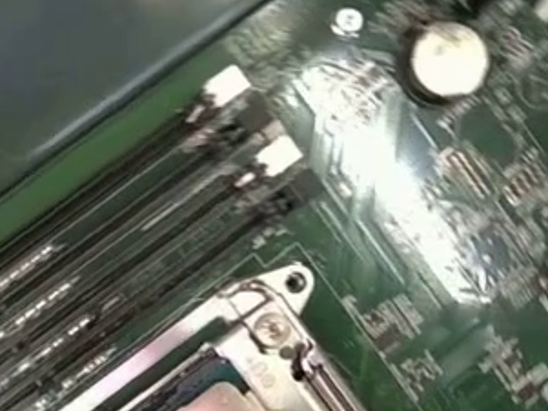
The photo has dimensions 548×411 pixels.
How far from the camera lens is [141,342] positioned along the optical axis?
0.586ft

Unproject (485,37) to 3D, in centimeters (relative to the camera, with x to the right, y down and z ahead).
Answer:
(5.5, -4.5, 20.4)

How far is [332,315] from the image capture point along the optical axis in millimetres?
190

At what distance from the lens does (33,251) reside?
0.573 feet

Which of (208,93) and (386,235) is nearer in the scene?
(208,93)

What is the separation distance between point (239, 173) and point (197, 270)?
26 millimetres

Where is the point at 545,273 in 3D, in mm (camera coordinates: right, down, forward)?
(71, 18, 202)

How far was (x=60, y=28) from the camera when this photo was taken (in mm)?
110

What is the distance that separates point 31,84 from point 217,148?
6.3 centimetres

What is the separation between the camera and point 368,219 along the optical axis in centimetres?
19.4

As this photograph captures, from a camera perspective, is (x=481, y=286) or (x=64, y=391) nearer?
(x=64, y=391)

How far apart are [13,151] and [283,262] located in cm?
7.3

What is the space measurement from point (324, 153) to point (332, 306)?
0.040 meters

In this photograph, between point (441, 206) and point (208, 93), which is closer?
point (208, 93)

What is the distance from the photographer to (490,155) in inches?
7.95

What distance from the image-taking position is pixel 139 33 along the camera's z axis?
5.71 inches

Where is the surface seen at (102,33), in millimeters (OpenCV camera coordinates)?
(-31, -31, 129)

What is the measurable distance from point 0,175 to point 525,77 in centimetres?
13.9

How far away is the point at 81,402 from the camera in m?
0.175

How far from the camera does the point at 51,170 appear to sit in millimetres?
178

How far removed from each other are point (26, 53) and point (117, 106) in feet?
0.233
